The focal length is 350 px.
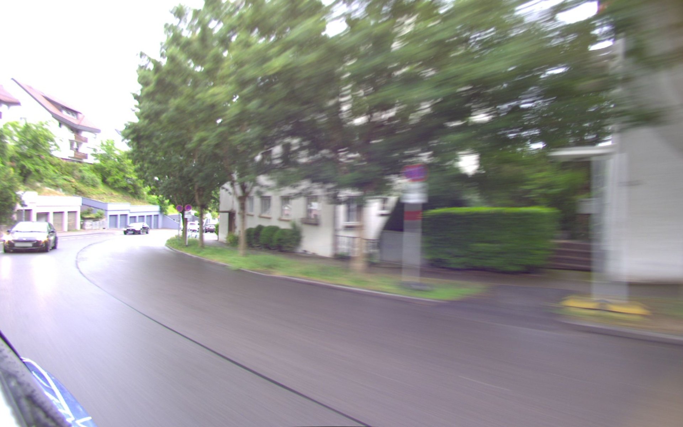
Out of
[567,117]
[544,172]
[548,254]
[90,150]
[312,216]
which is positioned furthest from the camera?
[90,150]

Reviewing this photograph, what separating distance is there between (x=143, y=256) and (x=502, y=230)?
1553 cm

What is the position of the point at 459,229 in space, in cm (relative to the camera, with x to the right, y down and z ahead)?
(374, 51, 1078)

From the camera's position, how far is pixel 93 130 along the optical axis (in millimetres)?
62790

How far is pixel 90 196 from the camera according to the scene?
53.7m

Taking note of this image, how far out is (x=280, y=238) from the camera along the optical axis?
739 inches

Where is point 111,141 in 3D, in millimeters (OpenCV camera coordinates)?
(-38911, -11910, 61477)

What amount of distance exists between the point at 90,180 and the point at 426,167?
61.2 metres

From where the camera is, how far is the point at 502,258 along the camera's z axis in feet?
32.3

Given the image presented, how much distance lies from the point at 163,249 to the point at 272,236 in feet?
25.9

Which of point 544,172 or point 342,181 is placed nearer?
point 342,181

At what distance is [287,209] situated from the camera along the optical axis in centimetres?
2135

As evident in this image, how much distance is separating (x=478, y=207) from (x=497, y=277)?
2.13 m

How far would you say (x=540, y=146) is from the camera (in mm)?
8921

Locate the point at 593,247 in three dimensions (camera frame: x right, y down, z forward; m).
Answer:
(7.80, 1.03, 10.76)

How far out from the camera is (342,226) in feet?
51.3

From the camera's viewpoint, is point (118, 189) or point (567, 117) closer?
point (567, 117)

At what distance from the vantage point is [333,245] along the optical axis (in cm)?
1550

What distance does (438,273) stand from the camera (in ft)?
35.7

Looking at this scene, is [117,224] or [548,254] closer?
[548,254]

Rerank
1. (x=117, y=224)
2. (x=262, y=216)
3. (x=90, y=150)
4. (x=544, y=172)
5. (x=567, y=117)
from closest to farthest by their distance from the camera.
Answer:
(x=567, y=117)
(x=544, y=172)
(x=262, y=216)
(x=117, y=224)
(x=90, y=150)

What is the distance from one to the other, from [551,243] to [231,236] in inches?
851

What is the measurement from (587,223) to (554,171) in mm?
4360
